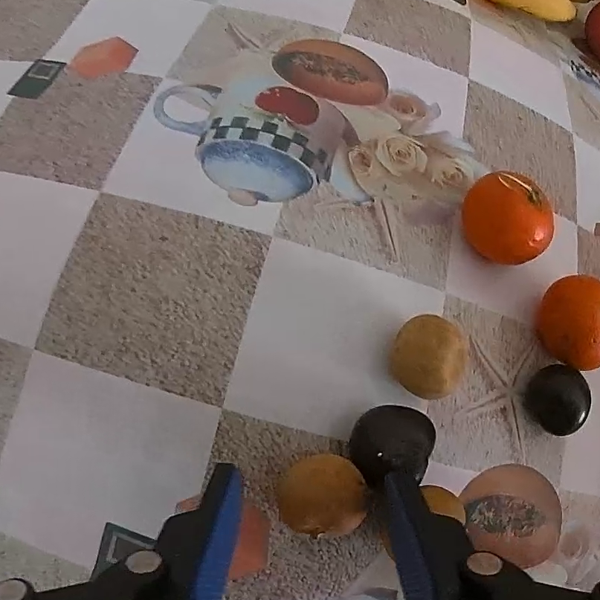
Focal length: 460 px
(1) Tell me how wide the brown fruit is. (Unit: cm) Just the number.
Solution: 2.6
